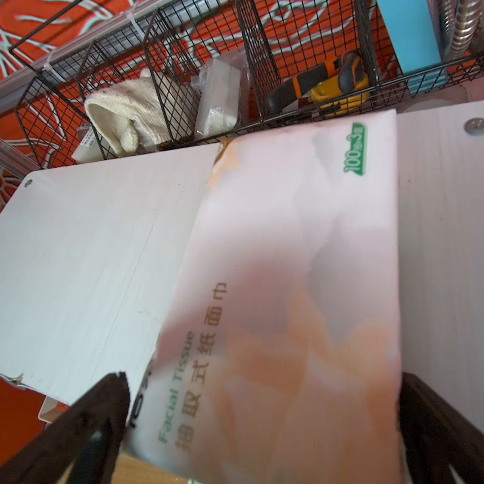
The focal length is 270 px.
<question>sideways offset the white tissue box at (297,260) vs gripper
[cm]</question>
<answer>Roughly 1.1 cm to the right for the white tissue box at (297,260).</answer>
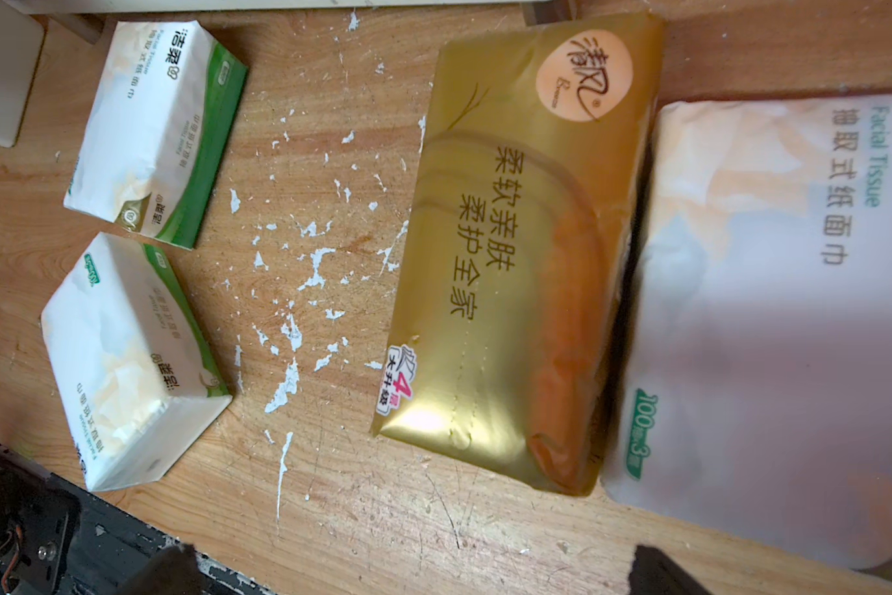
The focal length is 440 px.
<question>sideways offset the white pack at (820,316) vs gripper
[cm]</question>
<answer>Roughly 11.7 cm to the right for the white pack at (820,316).</answer>
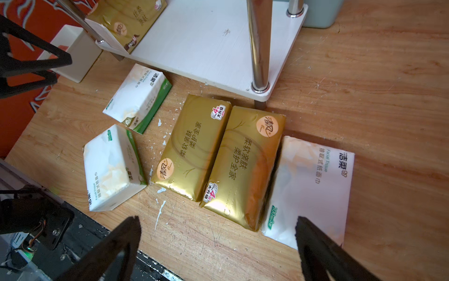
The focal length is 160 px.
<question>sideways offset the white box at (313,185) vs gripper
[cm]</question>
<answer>Roughly 12.1 cm to the right for the white box at (313,185).</answer>
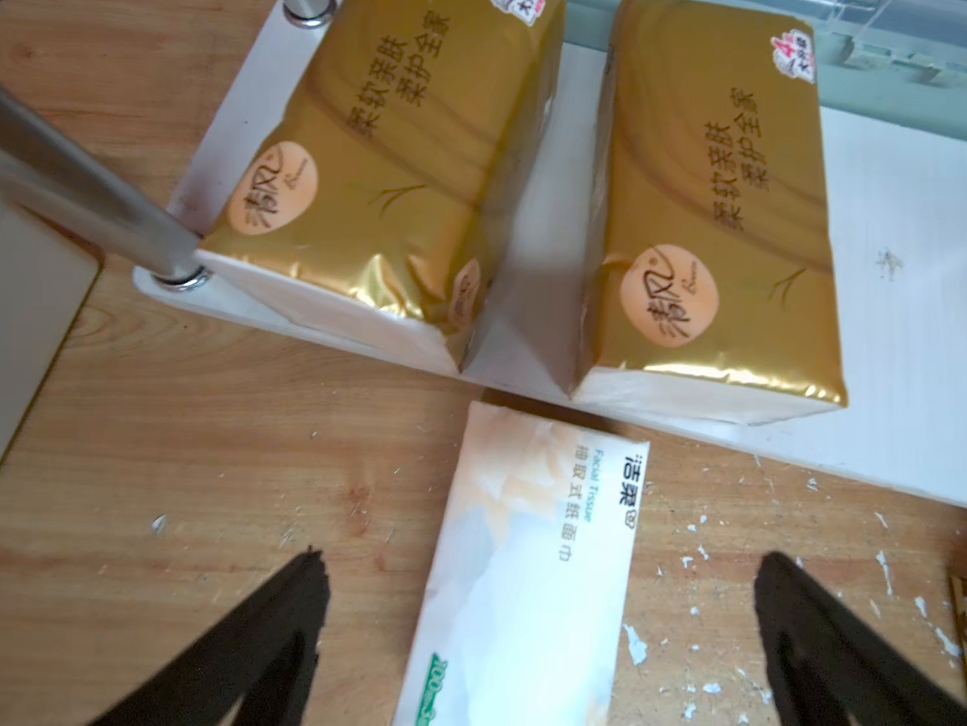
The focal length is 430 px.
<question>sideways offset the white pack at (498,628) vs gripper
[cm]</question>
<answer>Roughly 1.5 cm to the left for the white pack at (498,628).</answer>
